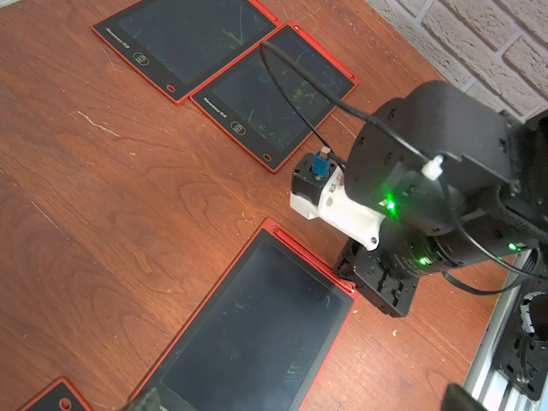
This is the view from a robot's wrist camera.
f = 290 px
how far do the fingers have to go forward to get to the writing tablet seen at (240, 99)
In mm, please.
~354 mm

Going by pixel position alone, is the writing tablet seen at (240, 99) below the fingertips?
No

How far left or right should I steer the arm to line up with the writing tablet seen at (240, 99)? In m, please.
Left by 0.086 m

